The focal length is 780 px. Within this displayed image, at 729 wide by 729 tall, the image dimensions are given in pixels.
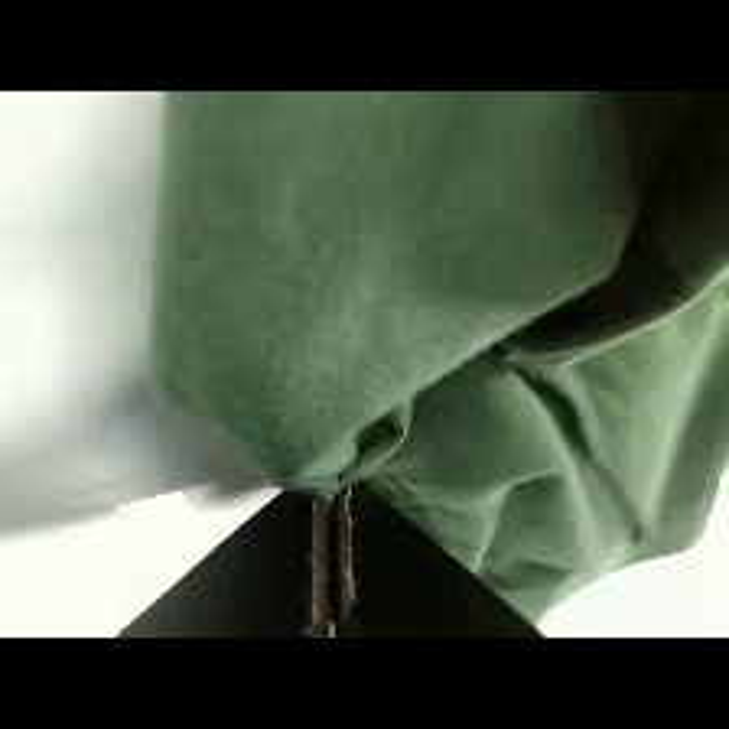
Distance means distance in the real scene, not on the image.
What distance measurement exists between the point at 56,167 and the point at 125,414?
4.6 cm

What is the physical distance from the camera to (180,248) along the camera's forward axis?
0.13 metres

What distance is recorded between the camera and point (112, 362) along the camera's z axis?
13.0 centimetres

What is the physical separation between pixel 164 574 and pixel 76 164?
8.9 centimetres

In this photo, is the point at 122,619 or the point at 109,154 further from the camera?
the point at 122,619

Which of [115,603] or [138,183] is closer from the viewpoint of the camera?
[138,183]

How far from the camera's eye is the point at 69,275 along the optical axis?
4.65 inches

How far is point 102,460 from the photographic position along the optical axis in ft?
0.46

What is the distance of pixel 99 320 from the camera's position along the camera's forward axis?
125 mm

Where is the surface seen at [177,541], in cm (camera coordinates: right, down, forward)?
(-3.3, 3.4, 16.0)

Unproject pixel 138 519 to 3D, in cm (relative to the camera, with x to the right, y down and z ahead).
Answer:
(-3.9, 2.7, 15.1)

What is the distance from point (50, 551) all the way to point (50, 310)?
0.158ft

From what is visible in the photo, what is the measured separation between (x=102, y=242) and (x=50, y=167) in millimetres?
14

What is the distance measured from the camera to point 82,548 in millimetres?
146

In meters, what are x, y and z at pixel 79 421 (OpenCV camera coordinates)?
(-0.044, 0.008, 0.132)

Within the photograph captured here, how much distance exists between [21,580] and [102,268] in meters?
0.06

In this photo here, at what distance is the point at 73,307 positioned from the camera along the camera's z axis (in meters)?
0.12

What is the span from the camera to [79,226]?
0.12 meters

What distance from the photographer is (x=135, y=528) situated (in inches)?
5.97
